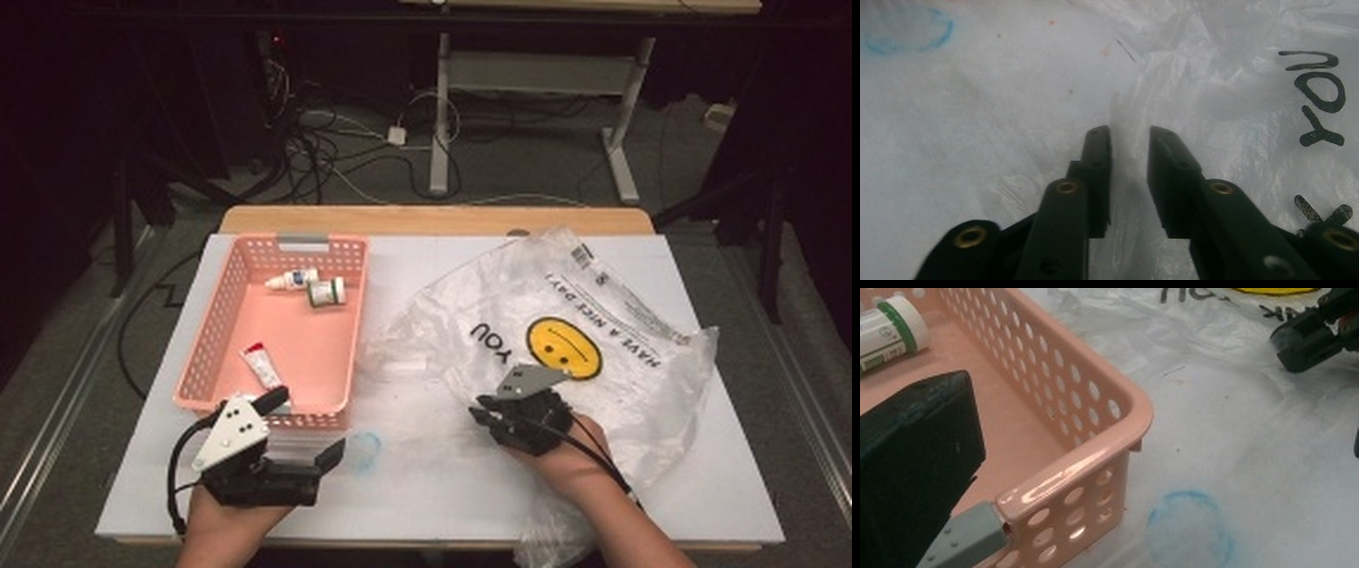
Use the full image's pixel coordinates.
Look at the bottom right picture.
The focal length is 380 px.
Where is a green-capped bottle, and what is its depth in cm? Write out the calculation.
Location: (876, 334)
Opposite edges: (865, 313), (886, 361)
Apparent span = sqrt((886 - 865)^2 + (361 - 313)^2) = 52 px
Real span ≈ 3.4 cm
Distance = focal length * real span / apparent span = 380 * 3.4 / 52 = 24.8 cm
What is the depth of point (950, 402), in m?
0.07
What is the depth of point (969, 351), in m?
0.29
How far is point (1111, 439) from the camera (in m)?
0.13
